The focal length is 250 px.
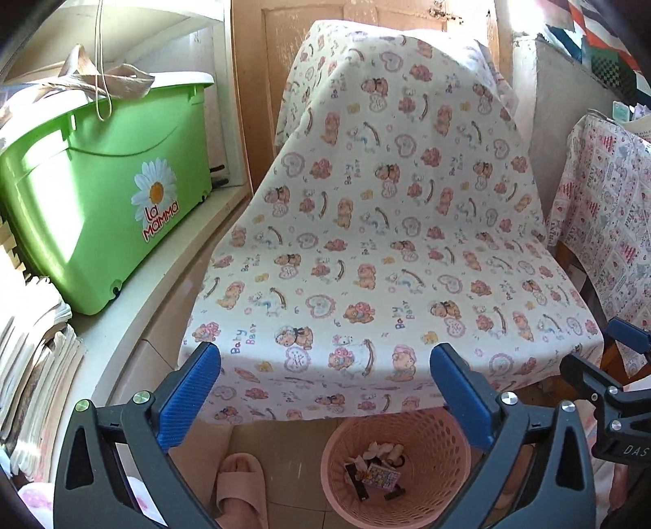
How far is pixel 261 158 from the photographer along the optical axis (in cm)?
67.2

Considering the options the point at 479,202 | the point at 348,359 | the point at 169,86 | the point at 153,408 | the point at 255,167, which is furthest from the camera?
the point at 255,167

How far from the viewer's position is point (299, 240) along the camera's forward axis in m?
0.374

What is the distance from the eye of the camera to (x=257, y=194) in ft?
1.072

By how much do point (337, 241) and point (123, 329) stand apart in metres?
0.318

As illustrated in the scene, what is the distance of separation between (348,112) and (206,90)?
1.103 ft

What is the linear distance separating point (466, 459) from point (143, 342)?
1.656ft

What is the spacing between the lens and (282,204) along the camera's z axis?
0.349 meters

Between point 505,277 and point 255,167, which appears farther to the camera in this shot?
point 255,167

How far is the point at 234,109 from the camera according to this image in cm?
42.8

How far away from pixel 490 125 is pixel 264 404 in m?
0.525

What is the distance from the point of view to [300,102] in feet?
1.340

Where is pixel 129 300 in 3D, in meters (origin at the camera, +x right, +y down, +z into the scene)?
(-0.256, 0.038, 0.255)

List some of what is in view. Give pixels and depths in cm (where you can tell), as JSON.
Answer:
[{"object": "pink slipper", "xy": [240, 488]}, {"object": "bear-print cloth", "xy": [387, 227], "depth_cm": 38.1}, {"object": "pink mesh waste basket", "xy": [407, 500]}, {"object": "green La Mamma bin", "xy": [101, 195]}]

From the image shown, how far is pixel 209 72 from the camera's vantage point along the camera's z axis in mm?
357

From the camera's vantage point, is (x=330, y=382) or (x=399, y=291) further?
(x=399, y=291)

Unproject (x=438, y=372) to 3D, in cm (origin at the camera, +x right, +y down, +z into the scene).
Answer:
(5.0, 4.4, 9.6)

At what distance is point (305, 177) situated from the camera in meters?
0.334
